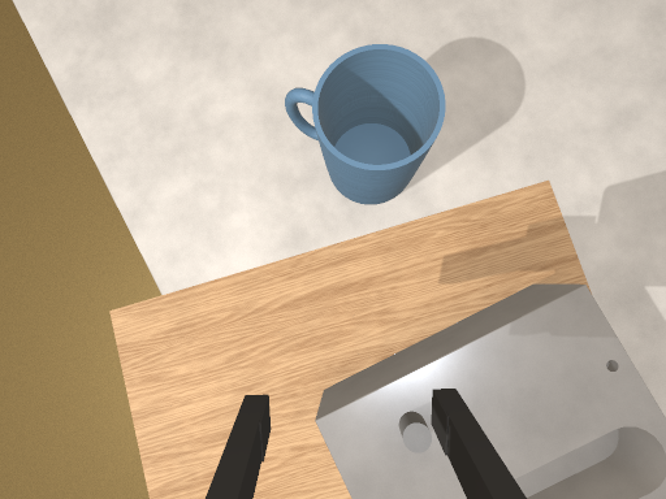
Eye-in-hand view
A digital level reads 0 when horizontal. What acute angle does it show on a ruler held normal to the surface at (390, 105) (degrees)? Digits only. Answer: 1
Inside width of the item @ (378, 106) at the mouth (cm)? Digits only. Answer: 8
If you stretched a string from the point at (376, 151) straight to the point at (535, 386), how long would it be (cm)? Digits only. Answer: 23
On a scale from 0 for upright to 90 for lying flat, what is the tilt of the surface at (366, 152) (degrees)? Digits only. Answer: 90
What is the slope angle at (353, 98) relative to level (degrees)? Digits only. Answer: 89
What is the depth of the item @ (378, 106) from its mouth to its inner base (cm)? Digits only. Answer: 10
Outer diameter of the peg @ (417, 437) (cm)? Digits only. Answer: 2
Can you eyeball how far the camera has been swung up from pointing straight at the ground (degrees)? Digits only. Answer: 7
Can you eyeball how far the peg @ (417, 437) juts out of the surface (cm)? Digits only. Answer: 2
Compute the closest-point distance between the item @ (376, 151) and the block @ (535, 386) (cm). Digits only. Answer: 13
